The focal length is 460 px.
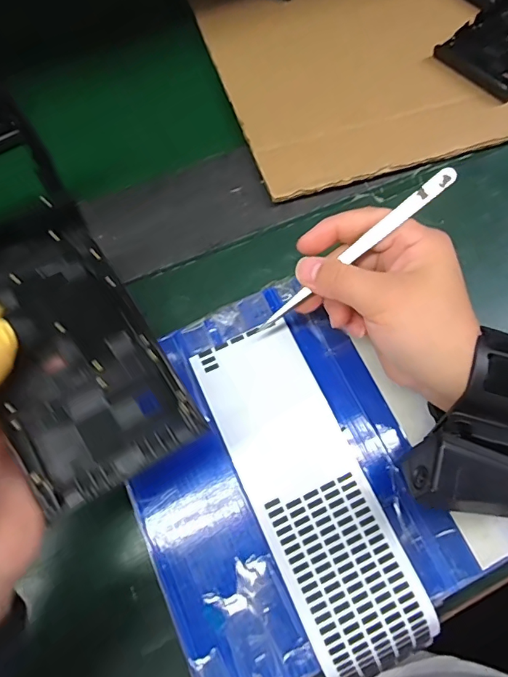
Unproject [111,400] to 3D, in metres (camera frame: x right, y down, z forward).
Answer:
(-0.066, 0.029, 0.217)

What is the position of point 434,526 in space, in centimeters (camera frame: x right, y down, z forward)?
(10.4, 10.8, 25.9)

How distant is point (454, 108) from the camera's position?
0.373 meters

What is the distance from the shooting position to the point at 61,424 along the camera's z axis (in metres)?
0.210

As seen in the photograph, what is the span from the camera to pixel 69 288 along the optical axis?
0.243 m

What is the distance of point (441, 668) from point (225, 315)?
323mm

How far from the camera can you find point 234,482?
270 millimetres

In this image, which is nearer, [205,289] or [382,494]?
[382,494]

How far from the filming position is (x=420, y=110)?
371 mm

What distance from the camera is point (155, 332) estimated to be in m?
0.301

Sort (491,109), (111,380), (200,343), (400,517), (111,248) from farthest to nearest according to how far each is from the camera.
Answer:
(491,109) > (111,248) > (200,343) > (400,517) > (111,380)

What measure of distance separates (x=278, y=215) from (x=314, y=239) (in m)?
0.096

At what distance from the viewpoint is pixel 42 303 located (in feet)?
0.783

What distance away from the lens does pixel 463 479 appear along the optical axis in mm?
217

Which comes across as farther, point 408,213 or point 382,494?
point 382,494

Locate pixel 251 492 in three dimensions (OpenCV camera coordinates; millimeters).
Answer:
(-1, 89, 266)

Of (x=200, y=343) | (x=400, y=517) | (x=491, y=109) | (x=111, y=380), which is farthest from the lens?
(x=491, y=109)

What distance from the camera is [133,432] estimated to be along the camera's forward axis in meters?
0.213

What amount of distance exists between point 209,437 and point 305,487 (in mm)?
64

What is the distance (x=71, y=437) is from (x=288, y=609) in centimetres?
14.9

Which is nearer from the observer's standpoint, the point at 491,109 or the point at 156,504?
the point at 156,504

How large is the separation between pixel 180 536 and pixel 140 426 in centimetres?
8.7

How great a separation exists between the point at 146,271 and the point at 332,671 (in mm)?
264
